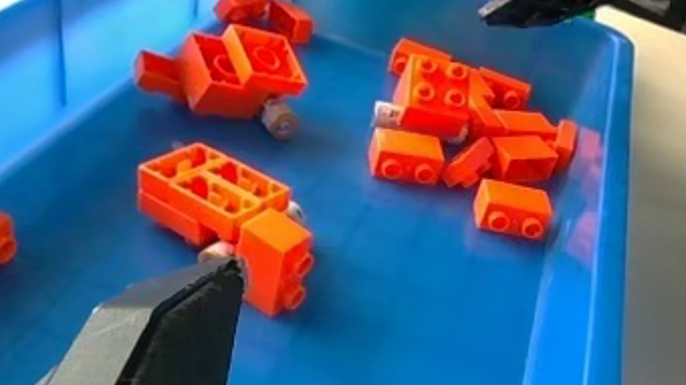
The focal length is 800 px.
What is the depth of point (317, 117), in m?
0.39
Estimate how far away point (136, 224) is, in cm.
29.3
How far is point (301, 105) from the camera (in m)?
0.39
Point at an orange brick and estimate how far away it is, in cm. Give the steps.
Position in the image: (509, 208)
Edges: (474, 202), (552, 217)
Size in the image = √((552 - 474)² + (217 - 202)²) = 79 px
Physical size ≈ 3.4 cm
Depth = focal length · physical size / size in the image = 800 · 3.4 / 79 = 34.4 cm
